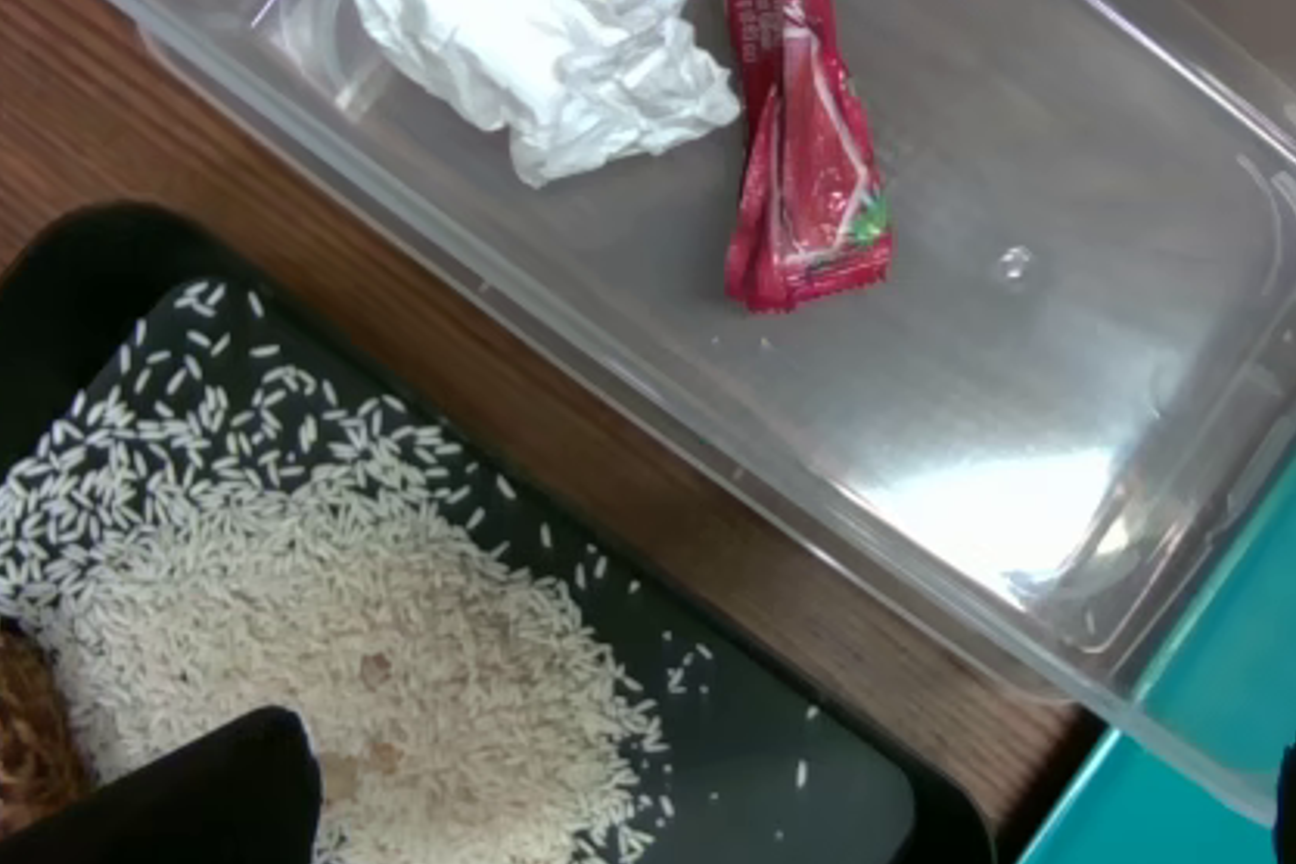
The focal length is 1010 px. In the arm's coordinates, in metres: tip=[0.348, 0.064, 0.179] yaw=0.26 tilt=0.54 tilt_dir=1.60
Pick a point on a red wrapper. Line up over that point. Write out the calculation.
Red wrapper: pixel (815, 237)
Going straight down, the gripper lands at: (705, 578)
Gap right in the picture ≈ 0.026 m
Gap up in the picture ≈ 0.088 m
Picture right, in the arm's axes = (cos(yaw), sin(yaw)) = (cos(0.26), sin(0.26)) = (0.966, 0.257)
Picture up, in the arm's axes = (-sin(yaw), cos(yaw)) = (-0.257, 0.966)
Move = gap right · picture right + gap up · picture up = 0.026 · (0.966, 0.257) + 0.088 · (-0.257, 0.966) = (0.002, 0.092) m
Target = tip + move = (0.348, 0.064) + (0.002, 0.092) = (0.350, 0.156) m
Length of the move = √(0.002² + 0.092²) = 0.092 m
Lined up before the move (within 0.02 m)? 0.092 ≥ 0.02, so no
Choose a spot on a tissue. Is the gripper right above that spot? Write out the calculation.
Tissue: pixel (520, 4)
Going straight down, the gripper lands at: (705, 578)
Gap right in the picture ≈ -0.045 m
Gap up in the picture ≈ 0.130 m
Picture right, in the arm's axes = (cos(yaw), sin(yaw)) = (cos(0.26), sin(0.26)) = (0.966, 0.257)
Picture up, in the arm's axes = (-sin(yaw), cos(yaw)) = (-0.257, 0.966)
Move = gap right · picture right + gap up · picture up = -0.045 · (0.966, 0.257) + 0.130 · (-0.257, 0.966) = (-0.077, 0.114) m
Target = tip + move = (0.348, 0.064) + (-0.077, 0.114) = (0.271, 0.178) m
Length of the move = √((-0.077)² + 0.114²) = 0.138 m
Lined up (within 0.02 m)? 0.138 ≥ 0.02, so no
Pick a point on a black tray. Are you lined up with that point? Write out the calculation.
Black tray: pixel (110, 262)
Going straight down, the gripper lands at: (705, 578)
Gap right in the picture ≈ -0.144 m
Gap up in the picture ≈ 0.077 m
Picture right, in the arm's axes = (cos(yaw), sin(yaw)) = (cos(0.26), sin(0.26)) = (0.966, 0.257)
Picture up, in the arm's axes = (-sin(yaw), cos(yaw)) = (-0.257, 0.966)
Move = gap right · picture right + gap up · picture up = -0.144 · (0.966, 0.257) + 0.077 · (-0.257, 0.966) = (-0.159, 0.037) m
Target = tip + move = (0.348, 0.064) + (-0.159, 0.037) = (0.189, 0.101) m
Length of the move = √((-0.159)² + 0.037²) = 0.163 m
Lined up (within 0.02 m)? 0.163 ≥ 0.02, so no
